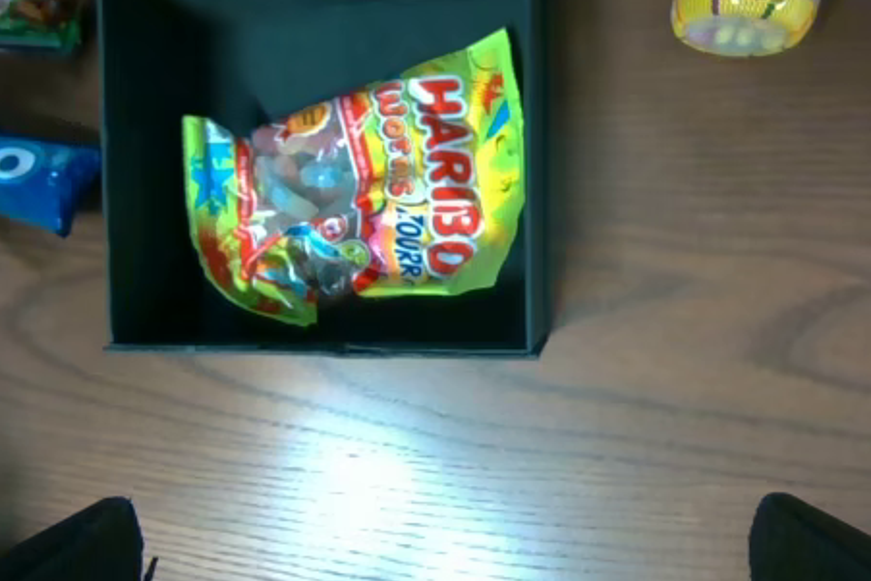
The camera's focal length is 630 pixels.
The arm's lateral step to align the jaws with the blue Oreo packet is 23.3 cm to the left.
